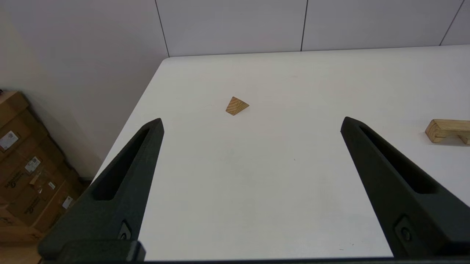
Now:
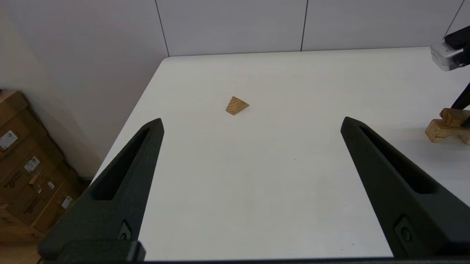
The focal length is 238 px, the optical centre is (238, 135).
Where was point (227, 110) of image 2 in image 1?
[227, 110]
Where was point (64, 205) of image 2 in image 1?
[64, 205]
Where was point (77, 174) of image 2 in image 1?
[77, 174]
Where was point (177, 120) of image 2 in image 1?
[177, 120]
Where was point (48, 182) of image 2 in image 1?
[49, 183]
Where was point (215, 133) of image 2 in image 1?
[215, 134]
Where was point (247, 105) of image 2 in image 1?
[247, 106]
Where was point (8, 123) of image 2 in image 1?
[9, 124]
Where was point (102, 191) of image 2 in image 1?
on the gripper
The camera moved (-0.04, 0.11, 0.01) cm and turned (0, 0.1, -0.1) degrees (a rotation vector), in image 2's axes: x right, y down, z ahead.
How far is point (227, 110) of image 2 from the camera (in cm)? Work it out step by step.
Same point in image 1: (227, 110)
Lens distortion: small
With the camera's turn undone = (227, 110) rotated by (0, -0.1, 0.1) degrees = (227, 110)
Disparity in x = 227 − 227 = 0 px, too small to triangulate
Depth ≈ 49.6 cm
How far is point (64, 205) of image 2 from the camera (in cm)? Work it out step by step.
Same point in image 1: (64, 205)
Lens distortion: small
With the camera's turn undone = (64, 205) rotated by (0, -0.1, 0.1) degrees = (63, 205)
Disparity in x = 63 − 64 = -1 px, too small to triangulate
Depth ≈ 107.8 cm
